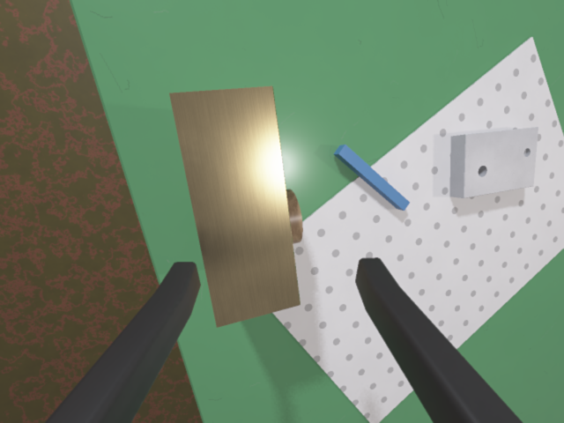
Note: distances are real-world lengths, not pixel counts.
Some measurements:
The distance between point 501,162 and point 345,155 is 18 centimetres.
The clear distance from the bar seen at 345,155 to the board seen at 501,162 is 6 centimetres.
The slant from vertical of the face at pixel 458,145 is 0°.
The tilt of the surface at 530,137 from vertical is 90°.
